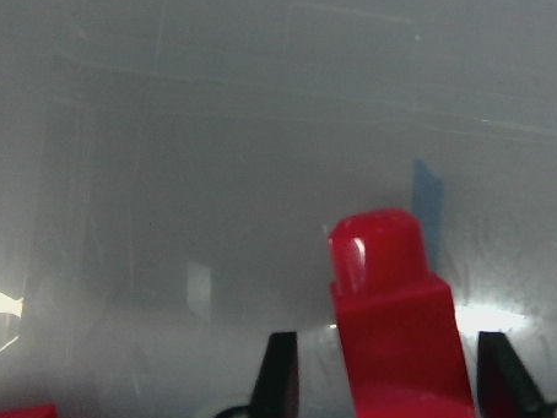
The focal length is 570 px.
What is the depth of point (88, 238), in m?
0.172
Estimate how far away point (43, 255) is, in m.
0.170
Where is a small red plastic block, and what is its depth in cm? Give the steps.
Position in the image: (393, 305)
Edges: (340, 335), (453, 311)
Apparent size = √((453 - 340)² + (335 - 311)²) = 116 px
Physical size ≈ 3.0 cm
Depth = focal length × physical size / apparent size = 570 × 3.0 / 116 = 14.7 cm
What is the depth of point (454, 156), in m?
0.184
